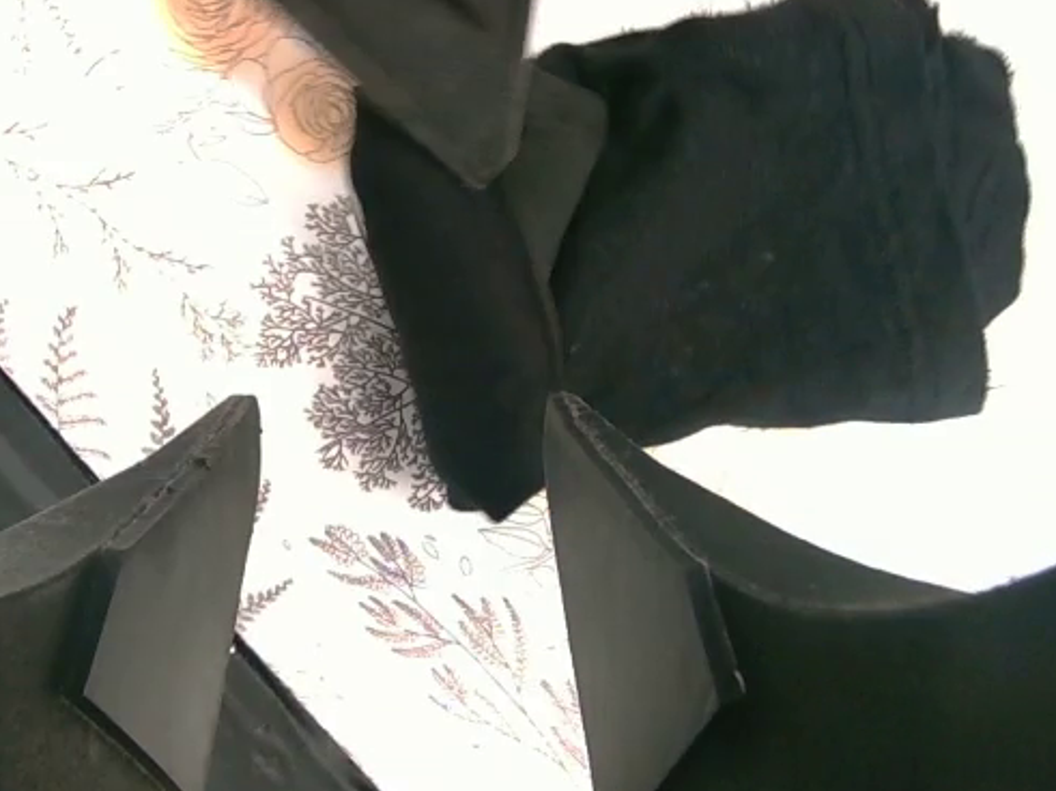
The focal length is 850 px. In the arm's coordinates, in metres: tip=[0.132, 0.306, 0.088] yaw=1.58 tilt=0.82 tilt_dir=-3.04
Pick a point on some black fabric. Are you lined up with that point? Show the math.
Black fabric: pixel (792, 246)
Where the gripper would land if lowered vertically: (419, 387)
Error right in the image ≈ 0.083 m
Error up in the image ≈ 0.031 m
Image right, in the arm's axes = (cos(yaw), sin(yaw)) = (cos(1.58), sin(1.58)) = (-0.009, 1.000)
Image up, in the arm's axes = (-sin(yaw), cos(yaw)) = (-1.000, -0.009)
Move = error right · image right + error up · image up = 0.083 · (-0.009, 1.000) + 0.031 · (-1.000, -0.009) = (-0.032, 0.083) m
Goal = tip + move = (0.132, 0.306) + (-0.032, 0.083) = (0.100, 0.389) m
Distance to move = √((-0.032)² + 0.083²) = 0.089 m
Lined up (within 0.02 m)? 0.089 ≥ 0.02, so no
